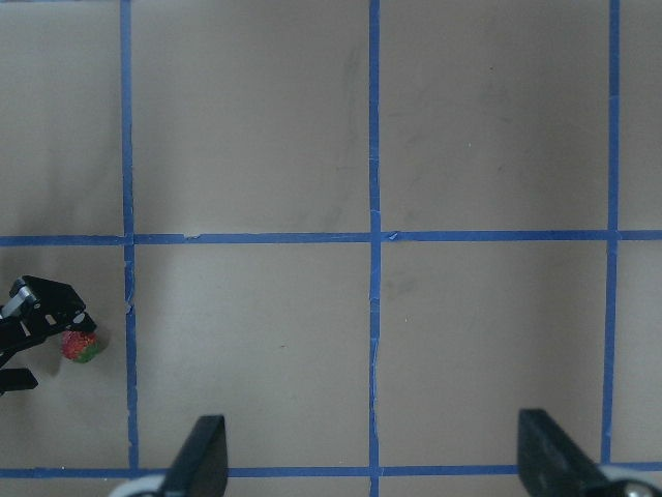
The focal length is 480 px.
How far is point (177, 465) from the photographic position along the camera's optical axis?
0.116 m

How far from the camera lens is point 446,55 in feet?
1.525

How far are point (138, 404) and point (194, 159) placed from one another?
9.86 inches

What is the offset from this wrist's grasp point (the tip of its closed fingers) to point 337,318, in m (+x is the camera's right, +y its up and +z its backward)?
(-0.007, -0.010, -0.318)

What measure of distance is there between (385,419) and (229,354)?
170 mm

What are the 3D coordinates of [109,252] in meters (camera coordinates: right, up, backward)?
(-0.220, -0.002, -0.472)

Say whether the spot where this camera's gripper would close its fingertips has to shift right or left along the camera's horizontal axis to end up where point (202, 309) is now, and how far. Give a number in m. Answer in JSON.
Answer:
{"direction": "left", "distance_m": 0.141}

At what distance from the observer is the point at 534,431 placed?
13.4 cm

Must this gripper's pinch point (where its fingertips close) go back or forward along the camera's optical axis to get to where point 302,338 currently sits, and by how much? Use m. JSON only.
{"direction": "forward", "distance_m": 0.319}

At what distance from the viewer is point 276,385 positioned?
482 millimetres

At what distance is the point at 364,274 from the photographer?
0.476 m

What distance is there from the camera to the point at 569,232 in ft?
1.558

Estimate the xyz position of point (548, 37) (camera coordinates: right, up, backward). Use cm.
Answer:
(21.0, 20.6, -46.4)

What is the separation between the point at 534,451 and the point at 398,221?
35.0 cm

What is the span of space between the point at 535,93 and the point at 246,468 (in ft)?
1.541

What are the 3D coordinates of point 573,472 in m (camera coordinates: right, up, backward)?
(0.056, -0.052, -0.112)

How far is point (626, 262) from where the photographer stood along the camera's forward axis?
47.7 cm

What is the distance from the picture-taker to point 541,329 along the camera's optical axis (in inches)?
18.91

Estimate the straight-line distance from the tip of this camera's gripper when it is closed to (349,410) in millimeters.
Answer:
339

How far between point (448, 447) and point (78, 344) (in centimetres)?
37.5

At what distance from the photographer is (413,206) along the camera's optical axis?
47.3 centimetres

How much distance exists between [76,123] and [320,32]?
0.829ft
